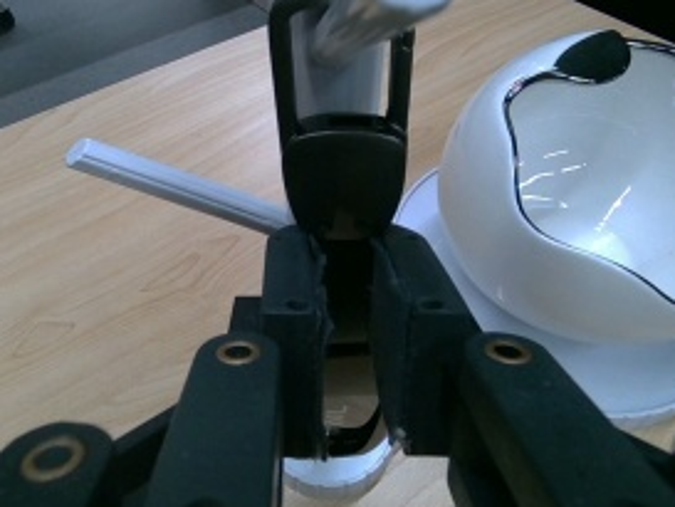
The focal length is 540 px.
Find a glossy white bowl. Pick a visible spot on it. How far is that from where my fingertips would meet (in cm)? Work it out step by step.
Where the fingertips would meet: at (332, 273), depth ~ 11.4 cm
Glossy white bowl: at (611, 169), depth ~ 26.8 cm
Forward = object depth - fingertip depth = 26.8 - 11.4 = 15.4 cm
Right of the fingertips ~ 15.4 cm
Down from the fingertips ~ -4.2 cm
Total distance = sqrt(forward**2 + right**2 + down**2) = sqrt(15.4**2 + 15.4**2 + (-4.2)**2) = 22.2 cm
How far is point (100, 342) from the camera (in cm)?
26.8
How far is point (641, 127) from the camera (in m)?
0.255
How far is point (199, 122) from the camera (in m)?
0.379
